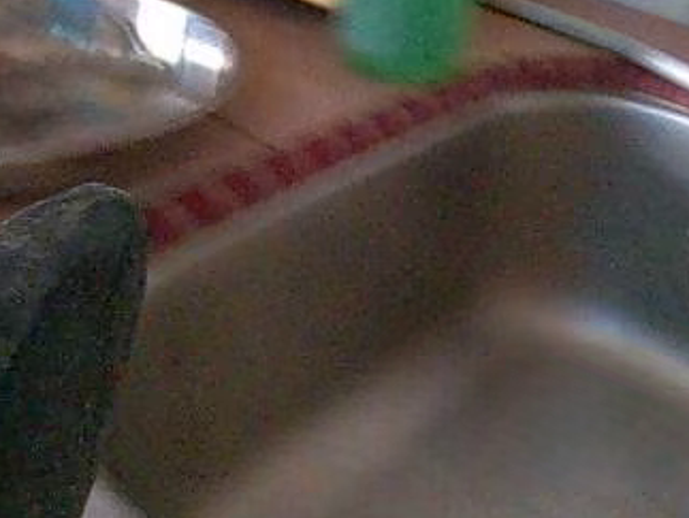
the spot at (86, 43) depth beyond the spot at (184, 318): 7 cm
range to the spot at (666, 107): 39 cm
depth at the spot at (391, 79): 38 cm
